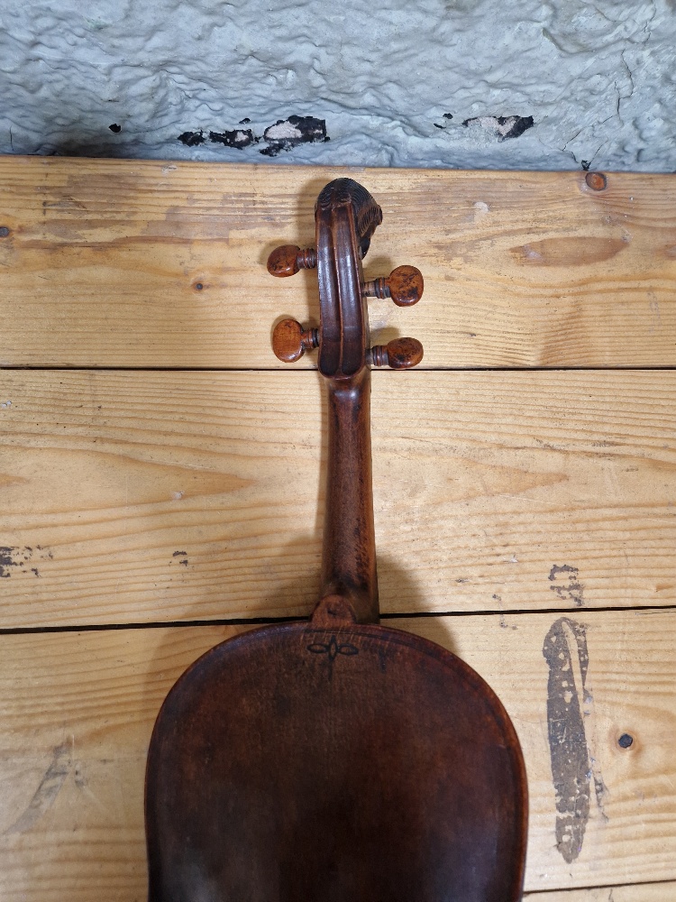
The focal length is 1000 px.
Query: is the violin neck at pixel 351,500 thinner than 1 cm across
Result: No
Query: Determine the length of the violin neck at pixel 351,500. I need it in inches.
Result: I'd guess 4.7 in.
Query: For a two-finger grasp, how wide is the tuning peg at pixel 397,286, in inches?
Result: 0.7 in or so.
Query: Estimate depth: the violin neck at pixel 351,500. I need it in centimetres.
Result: Roughly 48.5 cm from the viewpoint.
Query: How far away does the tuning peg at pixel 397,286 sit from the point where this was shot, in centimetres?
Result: I'd estimate 46.3 cm.
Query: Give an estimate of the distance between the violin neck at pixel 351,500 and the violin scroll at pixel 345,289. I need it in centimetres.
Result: About 10.1 cm, straight-line.
